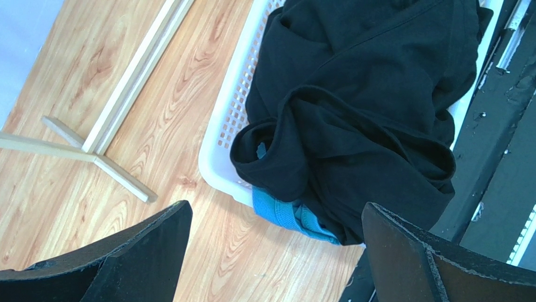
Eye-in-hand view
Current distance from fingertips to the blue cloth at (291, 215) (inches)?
6.6
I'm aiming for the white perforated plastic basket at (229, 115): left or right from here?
left
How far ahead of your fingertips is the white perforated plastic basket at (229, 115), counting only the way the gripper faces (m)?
0.221
